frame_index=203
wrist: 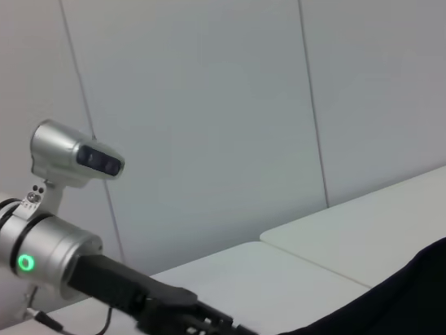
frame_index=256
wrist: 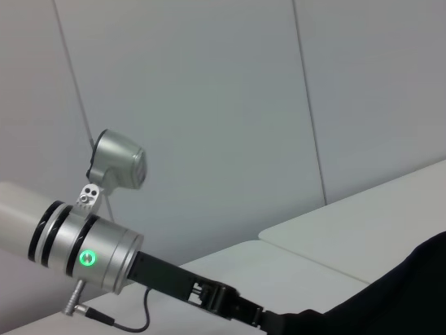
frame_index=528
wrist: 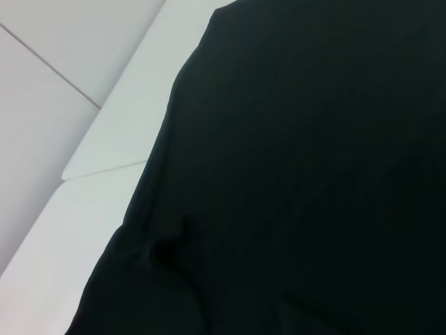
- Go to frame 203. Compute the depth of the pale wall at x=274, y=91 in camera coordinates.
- It's roughly 35.1 in from the lens.
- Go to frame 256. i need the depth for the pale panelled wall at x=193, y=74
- Maybe 32.7 in.
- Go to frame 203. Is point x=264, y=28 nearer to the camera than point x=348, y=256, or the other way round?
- Closer: point x=348, y=256
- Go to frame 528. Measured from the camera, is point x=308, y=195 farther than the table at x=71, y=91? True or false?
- False
